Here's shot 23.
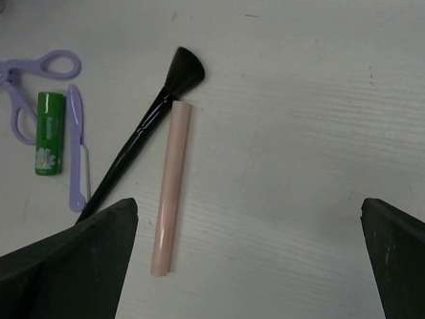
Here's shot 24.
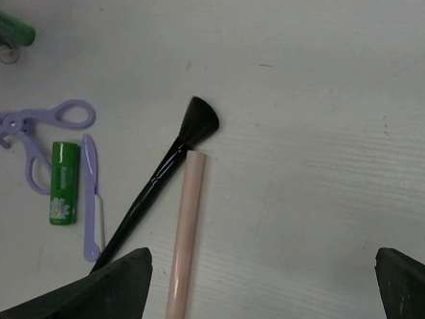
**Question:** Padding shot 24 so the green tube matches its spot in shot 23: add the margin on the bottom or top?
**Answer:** Bottom

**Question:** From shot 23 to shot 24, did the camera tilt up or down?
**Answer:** Up

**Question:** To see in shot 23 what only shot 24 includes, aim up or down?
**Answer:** Up

